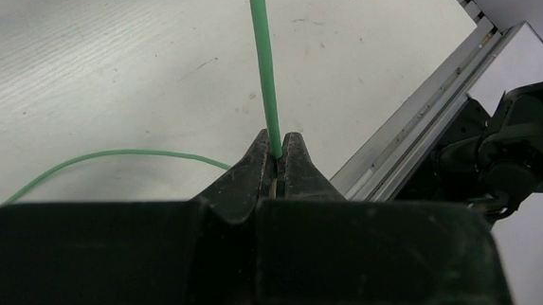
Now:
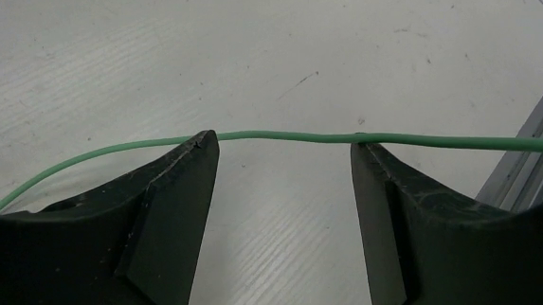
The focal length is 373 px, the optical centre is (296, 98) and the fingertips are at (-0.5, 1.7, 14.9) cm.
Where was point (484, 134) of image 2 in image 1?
[369, 106]
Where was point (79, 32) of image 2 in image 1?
[16, 33]
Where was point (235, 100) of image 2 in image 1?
[143, 82]
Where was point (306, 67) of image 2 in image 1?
[207, 54]
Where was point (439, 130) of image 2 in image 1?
[325, 102]
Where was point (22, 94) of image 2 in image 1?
out of view
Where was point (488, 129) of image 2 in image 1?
[374, 101]
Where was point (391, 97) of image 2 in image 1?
[283, 76]
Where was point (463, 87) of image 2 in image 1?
[354, 67]
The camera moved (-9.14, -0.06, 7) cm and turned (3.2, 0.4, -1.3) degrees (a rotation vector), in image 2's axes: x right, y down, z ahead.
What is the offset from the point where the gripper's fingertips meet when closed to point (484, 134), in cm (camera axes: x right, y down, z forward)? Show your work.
Match in image 1: (369, 106)
Lens distortion: small
Corrected for the turn = (369, 106) rotated by (-3.2, -0.4, 1.3) degrees = (366, 128)
Shift in x = 366 − 484 = -118 px
Pixels from centre = 366 − 296 = 70 px
Depth = (focal length × move right − pixels from centre × move ahead) ÷ shift = (373 × (-9.14) − 70 × 7) ÷ (-118) = (-3409.22 − 490) ÷ (-118) = -3899.22 ÷ (-118) = 33.0 cm
Right of the camera ≈ 16.8 cm
Down from the camera ≈ 3.3 cm
From the fingertips = (right, down, depth) − fingertips = (16.8, 3.3, 33.0) − (-0.5, 1.7, 14.9) = (17.3, 1.6, 18.1) cm
Between the fingers? no
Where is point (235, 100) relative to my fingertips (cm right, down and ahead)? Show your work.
Match in image 1: (143, 82)
Lens distortion: small
Corrected for the turn = (143, 82) rotated by (-3.2, -0.4, 1.3) degrees = (140, 99)
Shift in x = 140 − 235 = -95 px
Pixels from centre = 140 − 296 = -156 px
Depth = (focal length × move right − pixels from centre × move ahead) ÷ shift = (373 × (-9.14) − (-156) × 7) ÷ (-95) = (-3409.22 − (-1092)) ÷ (-95) = -2317.22 ÷ (-95) = 24.4 cm
Right of the camera = (x − centre x) × depth ÷ focal length = (235 − 296) × 24.4 ÷ 373 = -4.0 cm
Down from the camera = (y − centre y) × depth ÷ focal length = (100 − 98) × 24.4 ÷ 373 = 0.1 cm
From the fingertips = (right, down, depth) − fingertips = (-4.0, 0.1, 24.4) − (-0.5, 1.7, 14.9) = (-3.5, -1.6, 9.5) cm
Between the fingers? no
